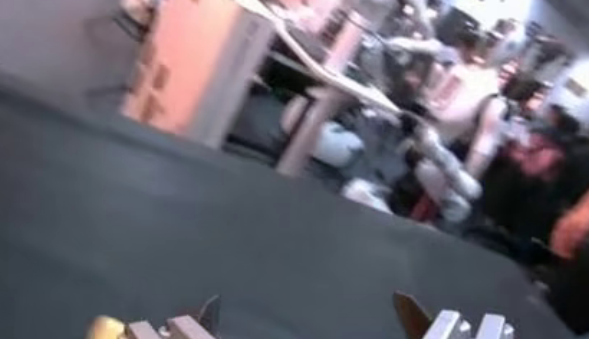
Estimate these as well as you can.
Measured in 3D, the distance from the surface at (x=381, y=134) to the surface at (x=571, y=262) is 3201 millimetres.
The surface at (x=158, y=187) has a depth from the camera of 489 millimetres.
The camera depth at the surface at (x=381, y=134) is 4414 millimetres.
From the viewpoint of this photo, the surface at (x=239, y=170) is 617 millimetres away.
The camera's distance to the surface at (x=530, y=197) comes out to 3049 millimetres.
